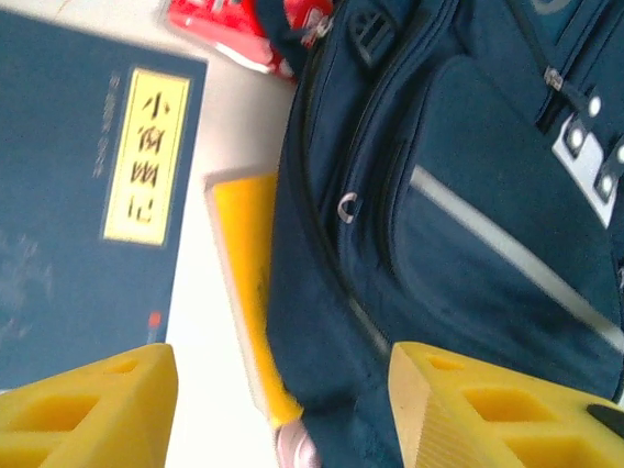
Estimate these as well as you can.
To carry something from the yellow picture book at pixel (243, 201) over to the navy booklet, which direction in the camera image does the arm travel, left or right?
left

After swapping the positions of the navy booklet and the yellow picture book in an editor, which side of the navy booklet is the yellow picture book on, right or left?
left

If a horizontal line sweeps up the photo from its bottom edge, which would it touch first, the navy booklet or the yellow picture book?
the yellow picture book

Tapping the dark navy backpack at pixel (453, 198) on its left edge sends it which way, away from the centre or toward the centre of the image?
away from the centre

